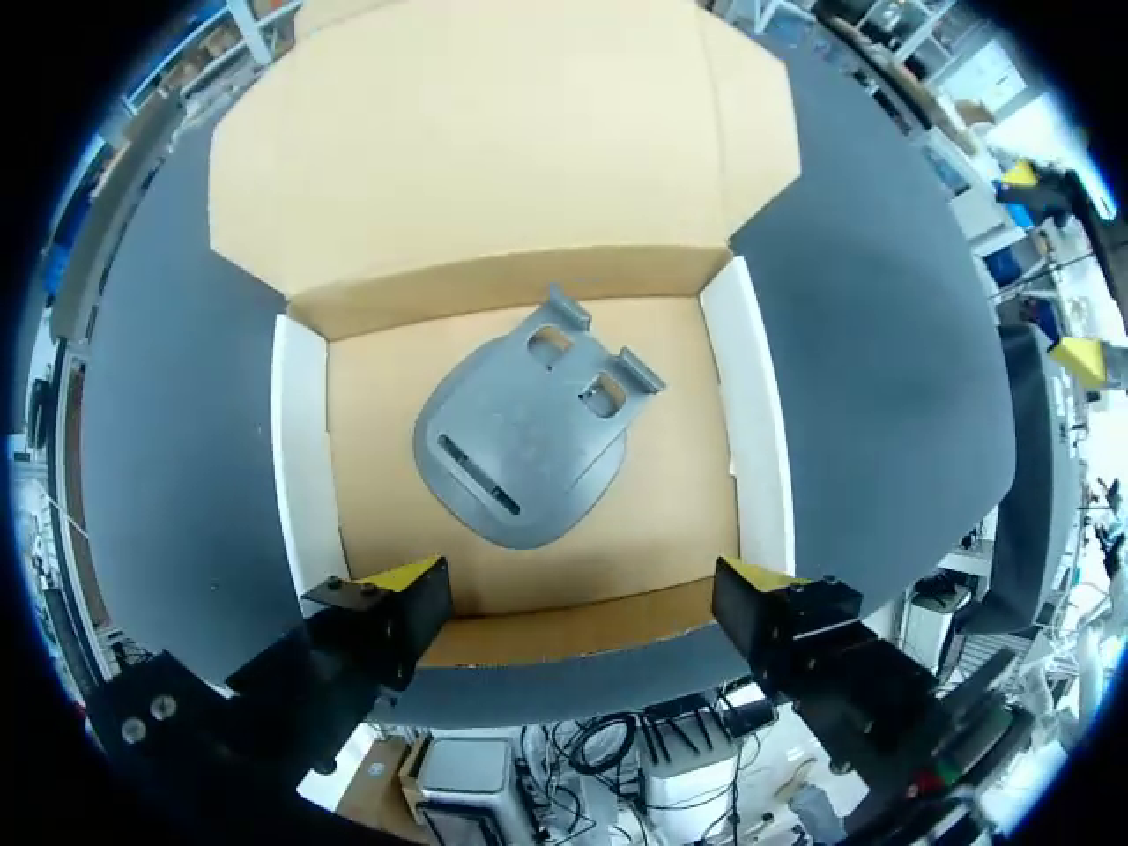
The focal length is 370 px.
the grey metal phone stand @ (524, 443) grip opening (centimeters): 9
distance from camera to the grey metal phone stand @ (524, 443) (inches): 6
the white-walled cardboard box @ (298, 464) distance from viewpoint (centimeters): 13
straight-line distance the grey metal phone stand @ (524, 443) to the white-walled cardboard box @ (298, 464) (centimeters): 10
